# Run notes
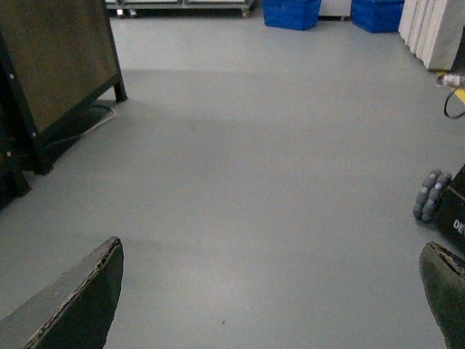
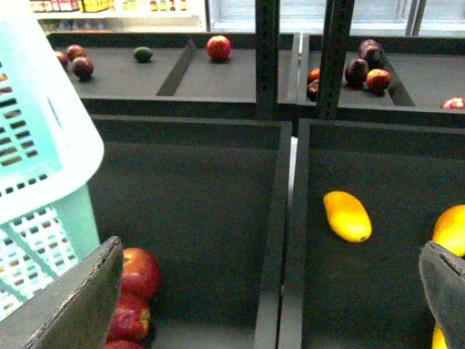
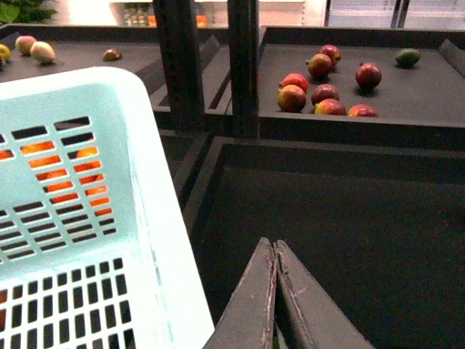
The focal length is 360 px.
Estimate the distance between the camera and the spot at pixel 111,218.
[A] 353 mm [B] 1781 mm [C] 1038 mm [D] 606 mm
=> [A] 353 mm
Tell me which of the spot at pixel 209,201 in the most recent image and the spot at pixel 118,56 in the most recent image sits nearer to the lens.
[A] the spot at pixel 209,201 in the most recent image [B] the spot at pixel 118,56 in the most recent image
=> [A] the spot at pixel 209,201 in the most recent image
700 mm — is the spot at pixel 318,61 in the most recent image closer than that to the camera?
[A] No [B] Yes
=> [A] No
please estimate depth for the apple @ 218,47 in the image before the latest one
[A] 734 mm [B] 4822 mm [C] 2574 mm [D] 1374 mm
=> [D] 1374 mm
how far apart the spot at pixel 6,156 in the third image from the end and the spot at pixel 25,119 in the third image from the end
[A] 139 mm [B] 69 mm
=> [A] 139 mm
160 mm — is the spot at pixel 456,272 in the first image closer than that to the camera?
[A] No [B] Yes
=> [B] Yes
